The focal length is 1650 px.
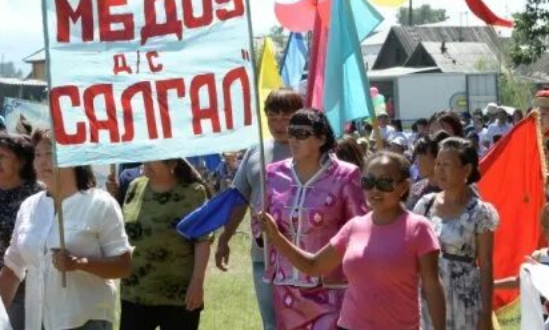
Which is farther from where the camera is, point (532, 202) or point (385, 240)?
point (532, 202)

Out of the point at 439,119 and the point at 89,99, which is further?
the point at 439,119

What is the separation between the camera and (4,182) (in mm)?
9559

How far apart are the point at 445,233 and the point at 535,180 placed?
7.48ft

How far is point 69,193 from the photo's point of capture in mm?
7930

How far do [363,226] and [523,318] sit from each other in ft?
2.94

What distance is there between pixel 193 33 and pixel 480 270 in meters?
1.92

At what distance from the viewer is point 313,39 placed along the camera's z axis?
12191mm

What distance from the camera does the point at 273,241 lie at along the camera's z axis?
746cm

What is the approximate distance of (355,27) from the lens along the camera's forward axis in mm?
10198

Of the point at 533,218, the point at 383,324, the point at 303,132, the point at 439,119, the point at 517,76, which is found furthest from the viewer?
the point at 517,76

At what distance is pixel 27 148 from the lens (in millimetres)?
9335

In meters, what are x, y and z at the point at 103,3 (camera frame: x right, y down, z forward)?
(-0.77, -0.73, 7.56)

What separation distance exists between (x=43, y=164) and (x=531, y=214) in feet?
12.5

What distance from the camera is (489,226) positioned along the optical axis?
8452 mm

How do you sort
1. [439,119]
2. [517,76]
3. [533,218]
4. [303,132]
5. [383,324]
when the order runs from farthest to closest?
[517,76] → [439,119] → [533,218] → [303,132] → [383,324]

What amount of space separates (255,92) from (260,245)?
11.2 feet

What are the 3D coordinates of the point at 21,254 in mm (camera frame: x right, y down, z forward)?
(-1222, 438, 8098)

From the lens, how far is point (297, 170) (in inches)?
353

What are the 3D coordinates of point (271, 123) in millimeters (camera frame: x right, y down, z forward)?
(-19, -247, 9752)

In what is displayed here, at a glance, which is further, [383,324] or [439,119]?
[439,119]

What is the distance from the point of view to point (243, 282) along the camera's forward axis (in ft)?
65.3

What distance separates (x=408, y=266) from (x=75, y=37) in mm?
1826
